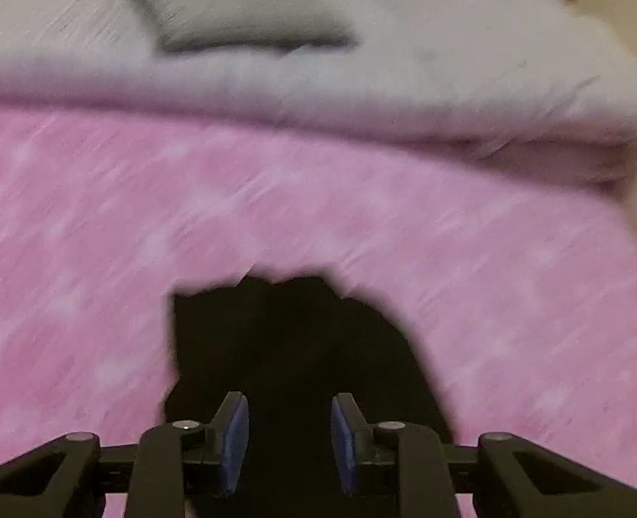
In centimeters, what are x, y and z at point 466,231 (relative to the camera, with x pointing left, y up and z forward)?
(-27.6, 5.3, 88.8)

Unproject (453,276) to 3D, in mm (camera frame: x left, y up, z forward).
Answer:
(-227, -28, 806)

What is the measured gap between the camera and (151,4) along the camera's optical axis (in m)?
0.814

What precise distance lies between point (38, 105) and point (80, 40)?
0.145m

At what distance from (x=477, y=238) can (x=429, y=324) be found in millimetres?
244

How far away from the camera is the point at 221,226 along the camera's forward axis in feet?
2.414

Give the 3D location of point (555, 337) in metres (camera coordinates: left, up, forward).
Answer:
(-0.416, -0.130, 0.782)

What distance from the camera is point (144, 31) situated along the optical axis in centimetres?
83.4

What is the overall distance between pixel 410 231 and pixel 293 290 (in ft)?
0.882

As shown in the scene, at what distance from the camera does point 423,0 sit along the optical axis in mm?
1124

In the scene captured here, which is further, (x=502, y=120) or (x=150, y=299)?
(x=502, y=120)

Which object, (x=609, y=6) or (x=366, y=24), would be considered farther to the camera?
(x=609, y=6)

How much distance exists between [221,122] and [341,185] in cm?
24.2

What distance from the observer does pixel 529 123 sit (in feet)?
2.915

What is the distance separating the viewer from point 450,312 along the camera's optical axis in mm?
755

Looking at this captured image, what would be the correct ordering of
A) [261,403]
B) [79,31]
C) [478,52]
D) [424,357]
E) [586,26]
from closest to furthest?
[261,403] → [424,357] → [79,31] → [478,52] → [586,26]

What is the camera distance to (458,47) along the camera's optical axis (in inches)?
38.13

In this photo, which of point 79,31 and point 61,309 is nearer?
point 61,309

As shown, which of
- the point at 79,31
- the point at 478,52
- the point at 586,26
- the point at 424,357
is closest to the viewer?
the point at 424,357

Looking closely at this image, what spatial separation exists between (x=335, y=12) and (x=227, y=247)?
0.637m

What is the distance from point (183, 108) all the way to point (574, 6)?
1433 millimetres

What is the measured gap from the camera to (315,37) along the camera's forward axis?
92.0 cm

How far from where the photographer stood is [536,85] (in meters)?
0.874
